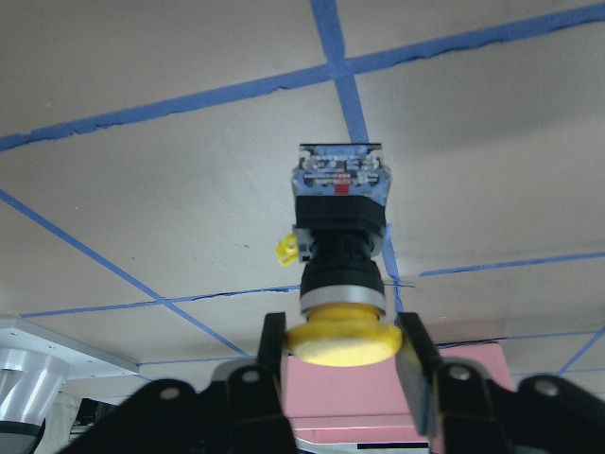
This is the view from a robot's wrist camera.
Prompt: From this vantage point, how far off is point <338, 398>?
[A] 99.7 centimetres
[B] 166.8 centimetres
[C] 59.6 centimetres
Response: [C] 59.6 centimetres

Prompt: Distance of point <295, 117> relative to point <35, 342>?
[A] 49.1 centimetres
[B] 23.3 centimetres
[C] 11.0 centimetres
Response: [A] 49.1 centimetres

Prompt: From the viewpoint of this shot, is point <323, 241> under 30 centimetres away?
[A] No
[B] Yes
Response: [B] Yes

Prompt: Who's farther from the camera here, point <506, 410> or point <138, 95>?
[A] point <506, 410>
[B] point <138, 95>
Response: [B] point <138, 95>

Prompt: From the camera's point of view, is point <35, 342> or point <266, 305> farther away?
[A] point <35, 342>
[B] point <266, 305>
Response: [A] point <35, 342>

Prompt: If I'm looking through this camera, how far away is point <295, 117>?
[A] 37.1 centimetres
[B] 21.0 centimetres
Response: [B] 21.0 centimetres

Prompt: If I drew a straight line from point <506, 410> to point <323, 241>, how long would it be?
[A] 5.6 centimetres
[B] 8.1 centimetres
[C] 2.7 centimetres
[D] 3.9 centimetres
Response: [B] 8.1 centimetres

